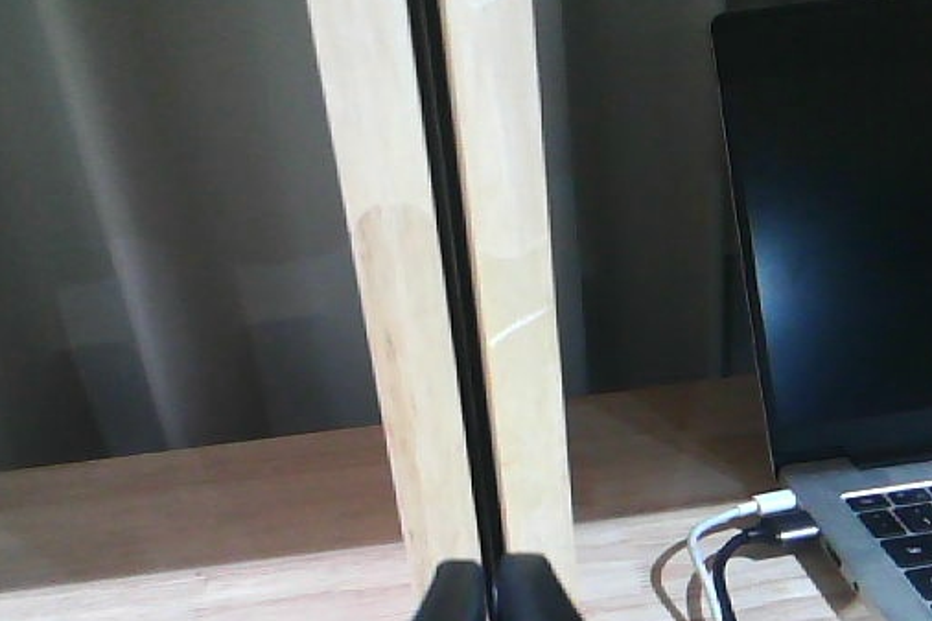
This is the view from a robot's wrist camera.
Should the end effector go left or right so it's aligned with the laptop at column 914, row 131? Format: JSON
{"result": "right"}
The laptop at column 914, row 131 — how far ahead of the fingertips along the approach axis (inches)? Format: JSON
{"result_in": 13.2}
